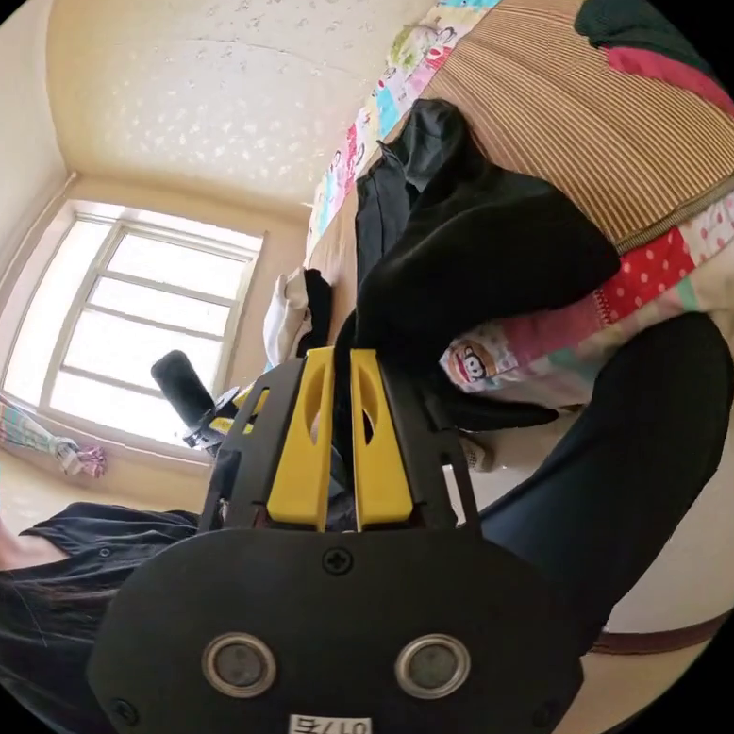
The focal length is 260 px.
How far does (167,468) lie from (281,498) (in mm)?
2202

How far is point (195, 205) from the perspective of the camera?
1887mm

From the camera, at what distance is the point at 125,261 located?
1738 mm

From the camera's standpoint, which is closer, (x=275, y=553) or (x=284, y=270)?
(x=275, y=553)

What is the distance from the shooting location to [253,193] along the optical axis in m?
1.985

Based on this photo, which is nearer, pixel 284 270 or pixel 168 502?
pixel 168 502

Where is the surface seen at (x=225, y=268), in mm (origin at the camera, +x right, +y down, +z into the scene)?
(-1352, -959, 2199)

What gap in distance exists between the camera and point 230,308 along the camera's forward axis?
211.3 centimetres

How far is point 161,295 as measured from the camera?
6.138ft

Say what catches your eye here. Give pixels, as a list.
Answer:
- patchwork quilt [686, 244]
- black pants [469, 262]

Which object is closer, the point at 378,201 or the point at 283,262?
the point at 378,201

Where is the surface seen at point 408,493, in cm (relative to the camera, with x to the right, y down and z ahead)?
(1.2, 3.4, 6.6)

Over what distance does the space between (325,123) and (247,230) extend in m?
1.228

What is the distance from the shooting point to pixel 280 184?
1.906 meters

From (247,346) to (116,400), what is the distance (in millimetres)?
1265

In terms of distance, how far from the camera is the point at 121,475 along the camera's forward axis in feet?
4.379

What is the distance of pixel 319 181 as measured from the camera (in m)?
1.891

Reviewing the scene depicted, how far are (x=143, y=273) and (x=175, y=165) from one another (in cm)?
106.7
